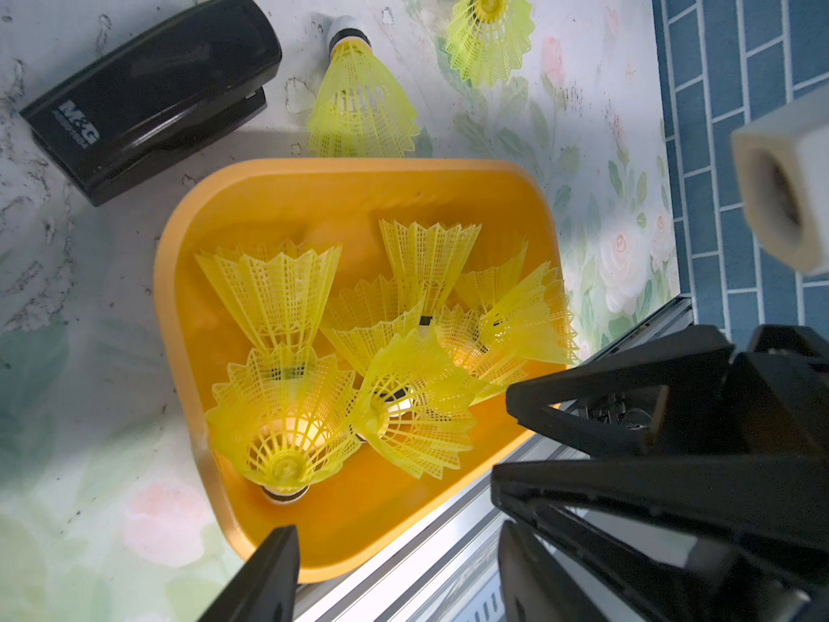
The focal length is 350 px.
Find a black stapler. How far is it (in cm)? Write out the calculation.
Pixel: (155, 90)
Edge pixels: (51, 160), (274, 31)
Size in the image = √((274 − 51)² + (160 − 31)²) = 258 px
Real size ≈ 10.1 cm
Distance = focal length × real size ÷ size in the image = 350 × 10.1 ÷ 258 = 13.7 cm
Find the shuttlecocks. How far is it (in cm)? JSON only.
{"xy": [283, 446], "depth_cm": 15.5}
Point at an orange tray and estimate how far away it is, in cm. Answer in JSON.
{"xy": [341, 172], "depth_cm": 15.1}
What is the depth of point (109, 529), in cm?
15.7
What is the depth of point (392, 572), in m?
0.25
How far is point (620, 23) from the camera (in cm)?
45.9
